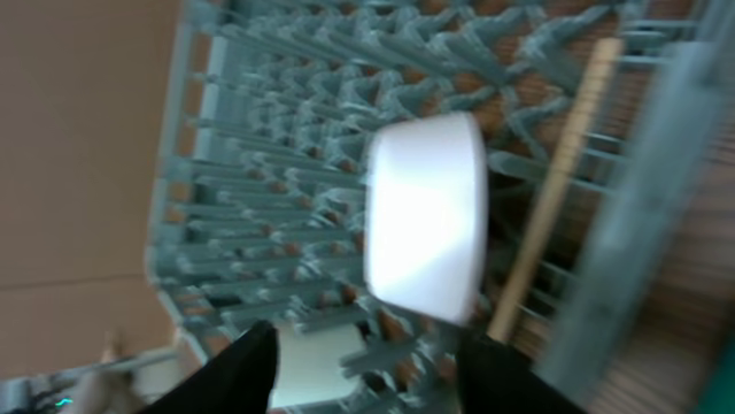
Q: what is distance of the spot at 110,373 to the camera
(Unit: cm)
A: 165.1 cm
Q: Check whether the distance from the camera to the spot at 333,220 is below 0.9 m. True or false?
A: True
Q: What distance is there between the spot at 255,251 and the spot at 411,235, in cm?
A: 30.4 cm
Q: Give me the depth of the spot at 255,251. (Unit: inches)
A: 17.8 in
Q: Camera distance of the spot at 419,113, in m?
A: 0.304 m
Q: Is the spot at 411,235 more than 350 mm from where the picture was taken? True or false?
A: False
